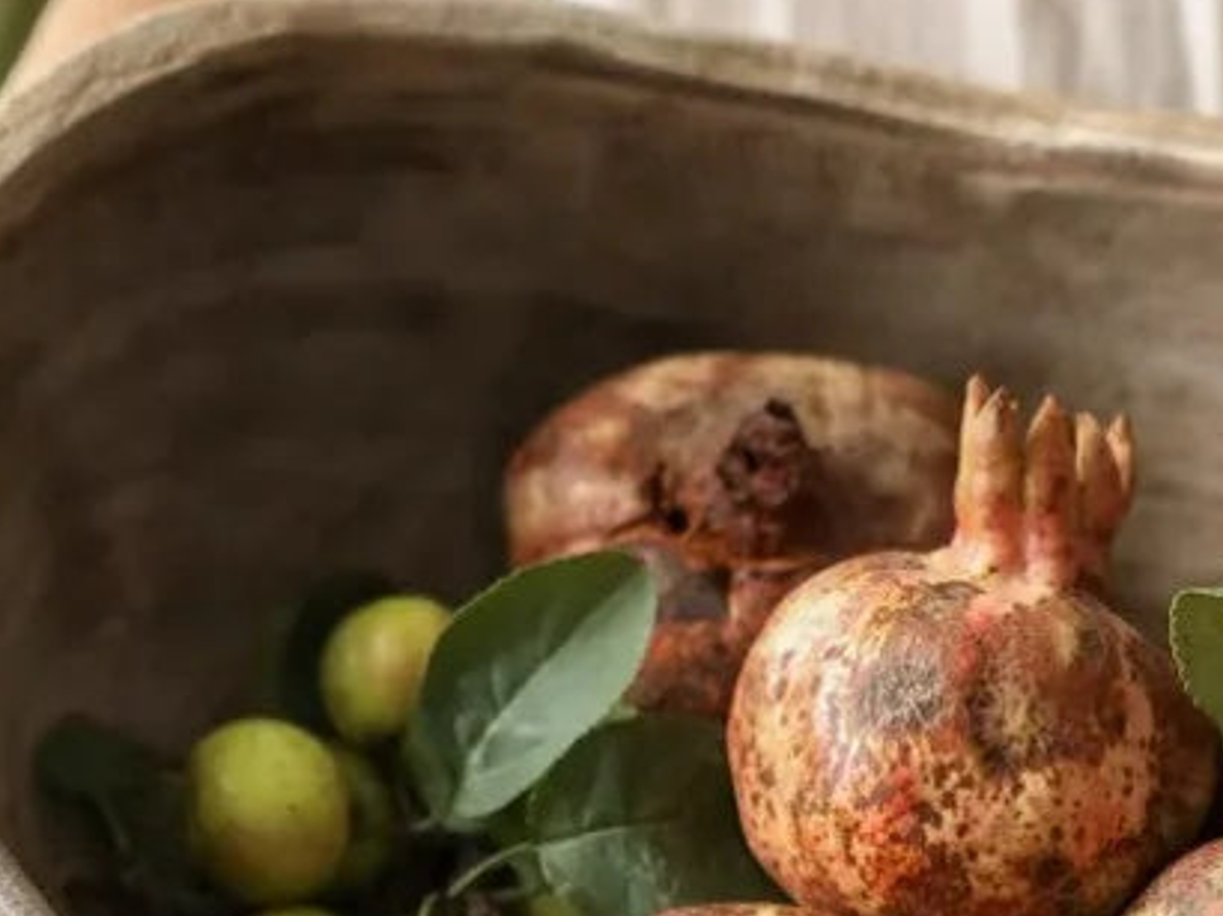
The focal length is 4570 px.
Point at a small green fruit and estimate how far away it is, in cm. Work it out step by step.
Pixel: (266, 810)
Edges: (240, 720), (296, 899)
Size in pixels = √((296 - 240)² + (899 - 720)²) = 188 px
Physical size ≈ 3.6 cm
Depth = focal length × physical size / size in pixels = 4570 × 3.6 / 188 = 87.5 cm
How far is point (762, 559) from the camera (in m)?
0.872
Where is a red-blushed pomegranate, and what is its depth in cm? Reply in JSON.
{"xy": [973, 714], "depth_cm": 79.4}
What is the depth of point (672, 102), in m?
0.906
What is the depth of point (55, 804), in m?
0.880
